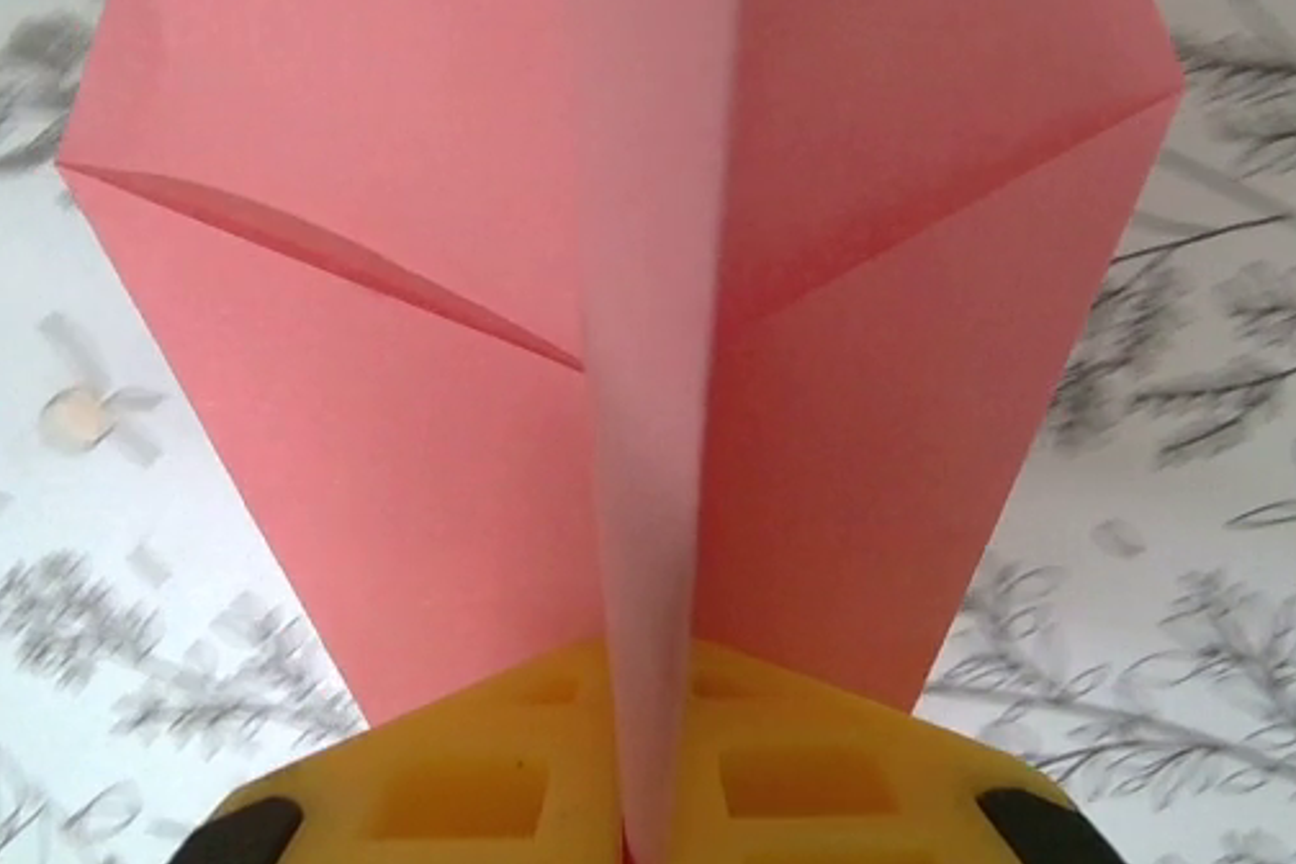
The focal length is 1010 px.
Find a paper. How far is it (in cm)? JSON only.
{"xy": [610, 150], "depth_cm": 8.5}
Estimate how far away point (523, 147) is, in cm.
8.6
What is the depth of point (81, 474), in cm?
13.2
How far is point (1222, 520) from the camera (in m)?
0.120
